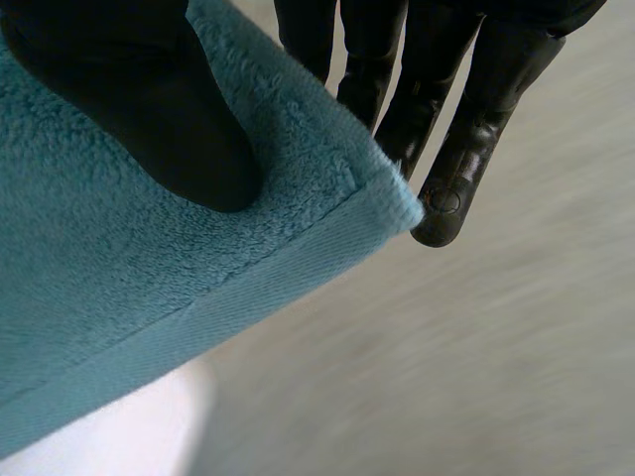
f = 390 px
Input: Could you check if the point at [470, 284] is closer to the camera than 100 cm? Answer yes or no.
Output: yes
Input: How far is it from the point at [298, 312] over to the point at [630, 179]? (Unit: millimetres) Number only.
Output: 536
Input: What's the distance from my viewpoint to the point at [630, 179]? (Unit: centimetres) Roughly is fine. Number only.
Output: 57
